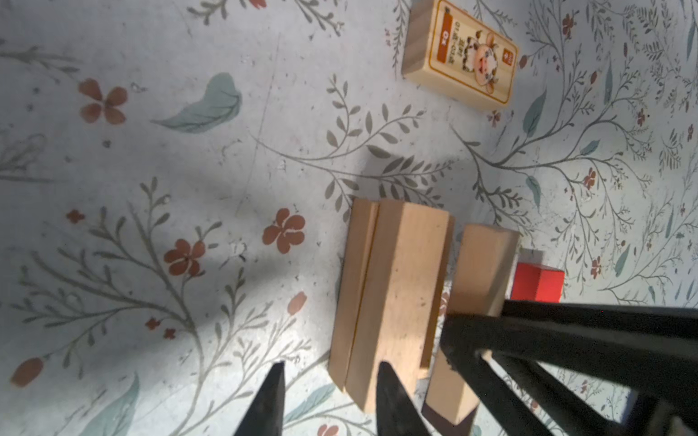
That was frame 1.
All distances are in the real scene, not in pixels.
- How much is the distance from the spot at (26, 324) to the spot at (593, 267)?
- 34.8 cm.
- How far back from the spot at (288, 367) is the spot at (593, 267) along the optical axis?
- 14.0 cm.
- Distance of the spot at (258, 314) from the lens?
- 11.8 cm.
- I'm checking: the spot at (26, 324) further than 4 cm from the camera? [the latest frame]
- Yes.
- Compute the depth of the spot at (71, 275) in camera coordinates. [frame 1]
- 8.5 cm.
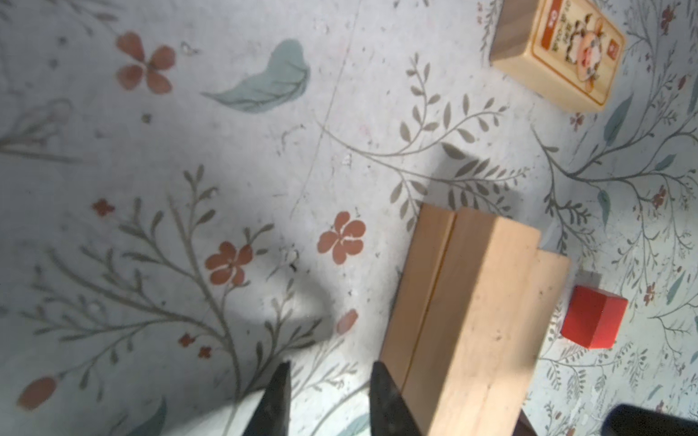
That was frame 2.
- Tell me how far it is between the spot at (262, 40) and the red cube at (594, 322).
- 21.1 cm.
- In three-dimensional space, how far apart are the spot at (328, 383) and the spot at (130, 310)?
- 6.9 cm.
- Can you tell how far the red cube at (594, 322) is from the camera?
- 18.0 cm.
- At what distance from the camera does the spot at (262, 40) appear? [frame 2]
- 7.5 cm.
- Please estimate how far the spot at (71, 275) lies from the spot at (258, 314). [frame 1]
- 6.0 cm.
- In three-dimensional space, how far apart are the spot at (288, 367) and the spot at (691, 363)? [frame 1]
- 12.2 cm.
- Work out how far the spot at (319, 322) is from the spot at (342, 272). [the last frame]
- 1.7 cm.
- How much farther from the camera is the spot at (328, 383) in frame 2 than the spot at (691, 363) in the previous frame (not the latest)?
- 3.0 cm.
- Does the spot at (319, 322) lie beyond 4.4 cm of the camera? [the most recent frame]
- Yes.
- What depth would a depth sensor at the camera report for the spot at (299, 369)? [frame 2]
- 10.4 cm.
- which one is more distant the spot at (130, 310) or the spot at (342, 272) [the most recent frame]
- The spot at (342, 272).
